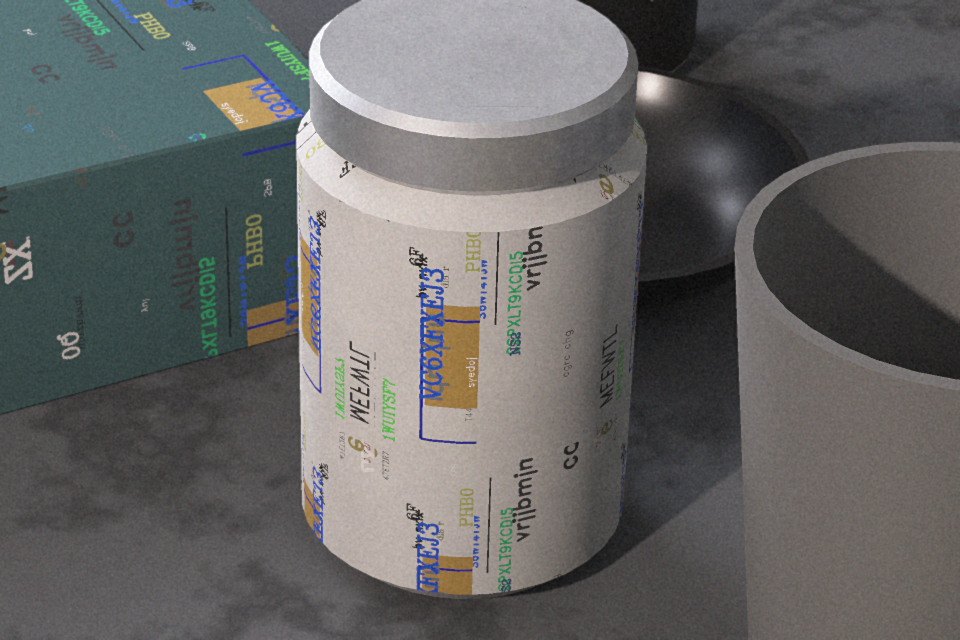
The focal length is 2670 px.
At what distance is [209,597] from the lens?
538mm

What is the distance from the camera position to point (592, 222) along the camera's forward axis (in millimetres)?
494

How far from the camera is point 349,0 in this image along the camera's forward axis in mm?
763

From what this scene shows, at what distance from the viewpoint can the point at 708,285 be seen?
1.995 ft

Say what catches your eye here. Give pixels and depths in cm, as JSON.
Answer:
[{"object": "jar", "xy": [468, 289], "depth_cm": 49.1}]

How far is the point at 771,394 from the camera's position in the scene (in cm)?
43.5

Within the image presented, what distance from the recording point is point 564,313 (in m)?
0.501

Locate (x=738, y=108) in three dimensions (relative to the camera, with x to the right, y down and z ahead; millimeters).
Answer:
(64, -53, 666)

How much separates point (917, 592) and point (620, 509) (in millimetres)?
122

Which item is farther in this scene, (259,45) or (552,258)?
(259,45)

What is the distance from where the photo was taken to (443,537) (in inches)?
20.61

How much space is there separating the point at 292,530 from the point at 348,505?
1.21 inches

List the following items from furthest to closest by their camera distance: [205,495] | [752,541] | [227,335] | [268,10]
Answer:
[268,10], [227,335], [205,495], [752,541]

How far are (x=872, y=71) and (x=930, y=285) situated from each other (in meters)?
0.260

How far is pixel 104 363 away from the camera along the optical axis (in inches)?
23.42

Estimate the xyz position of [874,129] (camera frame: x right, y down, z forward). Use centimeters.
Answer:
(10.4, -5.0, 70.7)

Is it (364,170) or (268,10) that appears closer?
(364,170)

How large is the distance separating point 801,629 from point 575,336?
0.258 ft
